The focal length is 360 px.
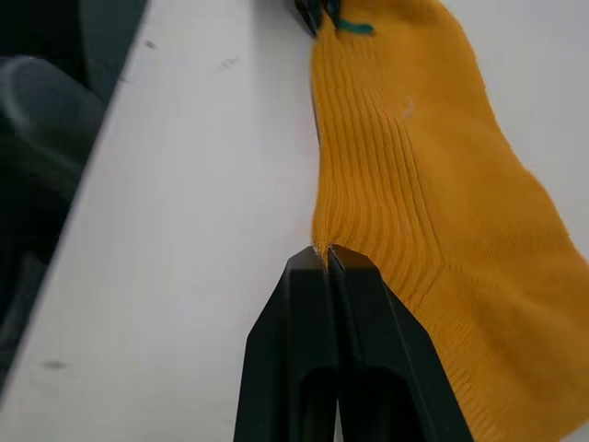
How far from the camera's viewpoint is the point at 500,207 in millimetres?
124

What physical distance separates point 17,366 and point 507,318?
0.135 m

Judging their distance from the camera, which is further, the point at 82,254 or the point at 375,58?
the point at 375,58

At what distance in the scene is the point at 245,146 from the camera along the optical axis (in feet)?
0.430

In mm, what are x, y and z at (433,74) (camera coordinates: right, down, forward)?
(64, -67, 163)

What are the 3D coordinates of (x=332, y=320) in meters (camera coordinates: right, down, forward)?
(0.007, 0.018, 0.065)

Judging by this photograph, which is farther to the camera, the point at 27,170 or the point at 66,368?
the point at 27,170

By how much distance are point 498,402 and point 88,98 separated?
1.158ft

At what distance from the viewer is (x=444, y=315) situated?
0.341ft

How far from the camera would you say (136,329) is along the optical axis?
9.9 centimetres

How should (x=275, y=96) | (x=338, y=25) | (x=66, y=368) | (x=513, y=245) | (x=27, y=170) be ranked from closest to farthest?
(x=66, y=368) → (x=513, y=245) → (x=275, y=96) → (x=338, y=25) → (x=27, y=170)

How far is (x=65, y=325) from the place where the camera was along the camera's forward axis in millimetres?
98

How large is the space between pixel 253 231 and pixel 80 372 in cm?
6.0

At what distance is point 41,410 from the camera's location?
8.9 centimetres

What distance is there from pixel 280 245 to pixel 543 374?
0.267ft

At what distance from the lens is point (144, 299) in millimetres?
103

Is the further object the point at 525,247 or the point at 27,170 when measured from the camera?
the point at 27,170

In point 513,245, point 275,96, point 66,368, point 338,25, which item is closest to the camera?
point 66,368

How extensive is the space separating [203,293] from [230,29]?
12.7 centimetres

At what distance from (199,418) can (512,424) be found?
3.16 inches

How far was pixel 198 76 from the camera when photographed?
0.150 metres

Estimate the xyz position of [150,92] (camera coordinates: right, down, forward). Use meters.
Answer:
(-0.057, -0.052, 0.143)

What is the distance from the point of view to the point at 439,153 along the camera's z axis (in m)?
0.132
